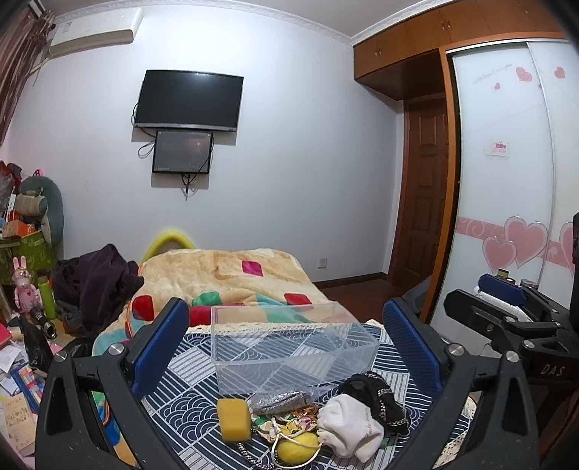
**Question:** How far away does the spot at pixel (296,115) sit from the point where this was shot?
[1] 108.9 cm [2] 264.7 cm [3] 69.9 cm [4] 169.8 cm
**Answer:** [4] 169.8 cm

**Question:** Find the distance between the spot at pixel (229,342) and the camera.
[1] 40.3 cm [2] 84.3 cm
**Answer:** [1] 40.3 cm

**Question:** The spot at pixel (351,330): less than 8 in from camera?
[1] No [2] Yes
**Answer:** [1] No

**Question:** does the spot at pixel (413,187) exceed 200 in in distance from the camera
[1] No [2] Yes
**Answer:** [1] No

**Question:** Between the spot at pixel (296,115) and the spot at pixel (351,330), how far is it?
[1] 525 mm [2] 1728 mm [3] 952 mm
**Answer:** [2] 1728 mm

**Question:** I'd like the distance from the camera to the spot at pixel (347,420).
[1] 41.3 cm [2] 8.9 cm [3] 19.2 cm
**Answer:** [3] 19.2 cm

